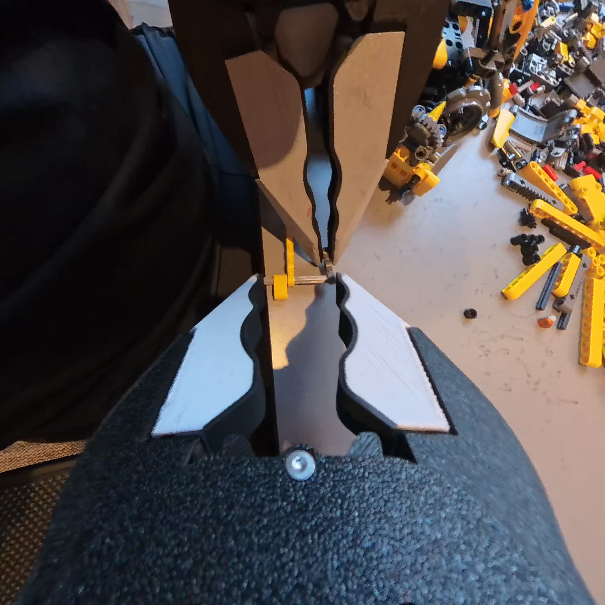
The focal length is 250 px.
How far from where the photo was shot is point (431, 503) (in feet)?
0.152

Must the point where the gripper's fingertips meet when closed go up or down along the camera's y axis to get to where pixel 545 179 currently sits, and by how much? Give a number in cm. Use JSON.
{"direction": "up", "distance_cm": 8.9}

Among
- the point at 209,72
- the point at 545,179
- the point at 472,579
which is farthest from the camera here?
the point at 545,179

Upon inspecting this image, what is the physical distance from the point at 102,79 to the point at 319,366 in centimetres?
18.7

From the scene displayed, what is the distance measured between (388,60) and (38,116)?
0.138 metres

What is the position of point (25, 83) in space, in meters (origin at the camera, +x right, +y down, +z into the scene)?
(-0.107, -0.085, 0.098)

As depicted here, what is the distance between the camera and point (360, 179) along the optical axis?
0.119 metres

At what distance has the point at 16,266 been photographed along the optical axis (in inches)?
4.09

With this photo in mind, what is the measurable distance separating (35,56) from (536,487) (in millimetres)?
213

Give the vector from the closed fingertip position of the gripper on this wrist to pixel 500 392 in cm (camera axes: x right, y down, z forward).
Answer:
(13.7, 7.6, 2.2)

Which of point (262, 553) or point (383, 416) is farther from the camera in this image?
point (383, 416)

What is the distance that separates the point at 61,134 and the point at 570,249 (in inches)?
13.28

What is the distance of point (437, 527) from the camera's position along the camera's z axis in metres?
0.043

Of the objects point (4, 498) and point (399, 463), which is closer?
point (399, 463)

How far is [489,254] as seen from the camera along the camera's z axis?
0.194 m

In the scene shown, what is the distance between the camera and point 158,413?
65 millimetres

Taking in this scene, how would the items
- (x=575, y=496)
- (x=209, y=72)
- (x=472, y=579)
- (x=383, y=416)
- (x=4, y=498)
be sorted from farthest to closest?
(x=575, y=496) → (x=4, y=498) → (x=209, y=72) → (x=383, y=416) → (x=472, y=579)

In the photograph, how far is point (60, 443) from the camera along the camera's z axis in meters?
0.233

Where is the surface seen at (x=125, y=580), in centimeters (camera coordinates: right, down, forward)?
(-2.6, 4.2, 3.8)

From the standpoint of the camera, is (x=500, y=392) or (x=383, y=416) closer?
(x=383, y=416)

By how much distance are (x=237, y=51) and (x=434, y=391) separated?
0.420 feet

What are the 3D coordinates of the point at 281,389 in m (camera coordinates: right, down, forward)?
(-0.012, 0.051, 0.148)

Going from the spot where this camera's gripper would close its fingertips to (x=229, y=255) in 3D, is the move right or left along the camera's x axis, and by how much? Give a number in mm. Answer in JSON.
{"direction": "left", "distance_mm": 67}

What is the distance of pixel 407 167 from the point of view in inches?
6.30

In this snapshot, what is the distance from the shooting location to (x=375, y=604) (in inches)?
1.43

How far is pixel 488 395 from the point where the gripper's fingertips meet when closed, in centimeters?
15.0

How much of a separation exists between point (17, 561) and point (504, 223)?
38.1 cm
